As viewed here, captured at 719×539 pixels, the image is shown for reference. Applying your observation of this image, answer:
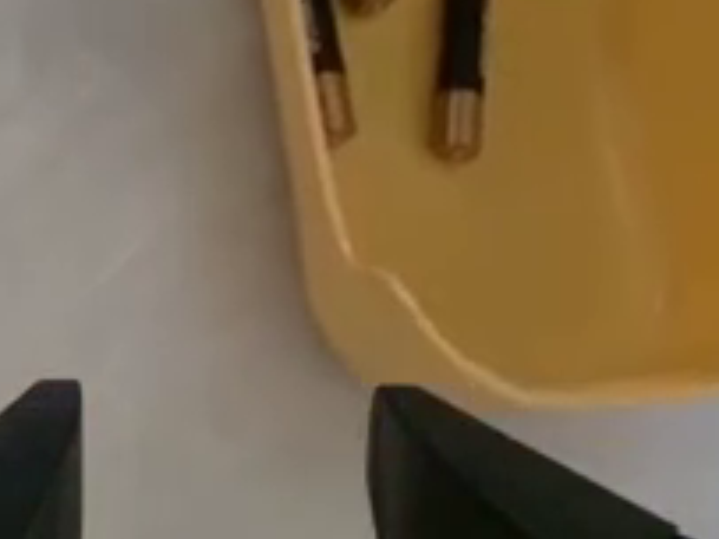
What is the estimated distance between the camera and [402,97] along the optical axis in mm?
264

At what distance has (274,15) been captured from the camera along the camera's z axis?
0.759ft

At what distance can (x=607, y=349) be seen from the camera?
269 mm

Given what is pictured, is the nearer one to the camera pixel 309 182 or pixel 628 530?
pixel 628 530

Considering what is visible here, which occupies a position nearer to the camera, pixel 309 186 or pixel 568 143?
pixel 309 186

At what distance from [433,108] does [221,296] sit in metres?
0.066

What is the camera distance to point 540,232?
270 mm

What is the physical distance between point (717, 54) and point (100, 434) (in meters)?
0.153

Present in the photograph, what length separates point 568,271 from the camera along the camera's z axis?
0.270 m

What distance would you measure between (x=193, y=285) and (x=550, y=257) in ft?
0.268

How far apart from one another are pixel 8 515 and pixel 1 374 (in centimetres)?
15.0

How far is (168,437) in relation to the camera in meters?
0.229

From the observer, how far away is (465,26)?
0.876 ft

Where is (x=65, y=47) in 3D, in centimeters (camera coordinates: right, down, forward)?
(-6.2, -4.7, 23.7)

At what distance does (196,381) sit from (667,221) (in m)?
0.113

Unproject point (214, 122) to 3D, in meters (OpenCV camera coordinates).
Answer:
(-0.032, -0.032, 0.247)

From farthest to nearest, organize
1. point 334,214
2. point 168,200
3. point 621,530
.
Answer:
point 168,200
point 334,214
point 621,530

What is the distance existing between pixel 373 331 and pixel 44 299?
6.6 cm

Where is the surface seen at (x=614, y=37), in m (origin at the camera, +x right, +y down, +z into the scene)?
(0.057, -0.054, 0.286)

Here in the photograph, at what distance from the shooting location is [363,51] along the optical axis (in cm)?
26.2

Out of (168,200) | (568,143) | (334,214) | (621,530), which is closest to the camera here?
(621,530)

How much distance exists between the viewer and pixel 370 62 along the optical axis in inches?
10.33
